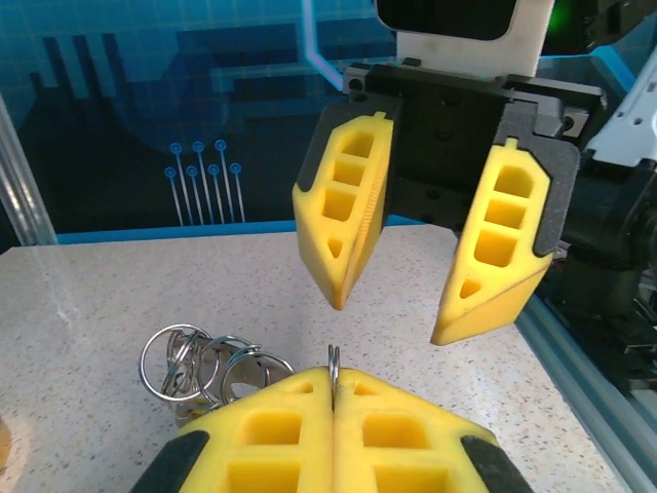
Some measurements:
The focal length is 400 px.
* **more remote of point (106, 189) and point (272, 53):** point (106, 189)
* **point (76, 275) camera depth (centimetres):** 54
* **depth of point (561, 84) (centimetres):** 14
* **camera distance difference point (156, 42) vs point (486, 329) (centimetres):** 46
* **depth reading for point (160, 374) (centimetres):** 36
